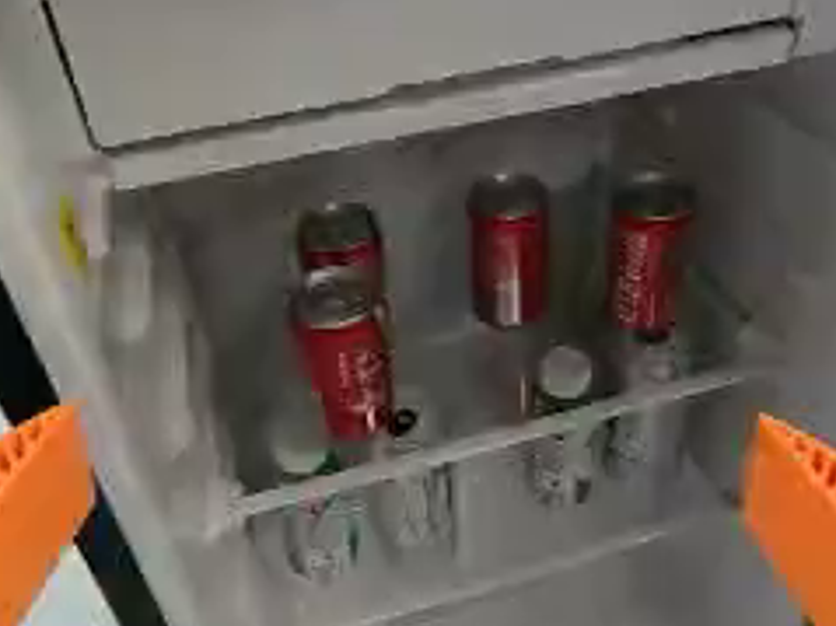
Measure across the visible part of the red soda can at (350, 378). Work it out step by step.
Actual span ≈ 11.5 cm
Edges: (323, 270), (366, 439)
Span in pixels = √((366 − 323)² + (439 − 270)²) = 174 px
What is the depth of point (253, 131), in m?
0.370
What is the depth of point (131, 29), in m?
0.315
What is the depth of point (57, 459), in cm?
16.3
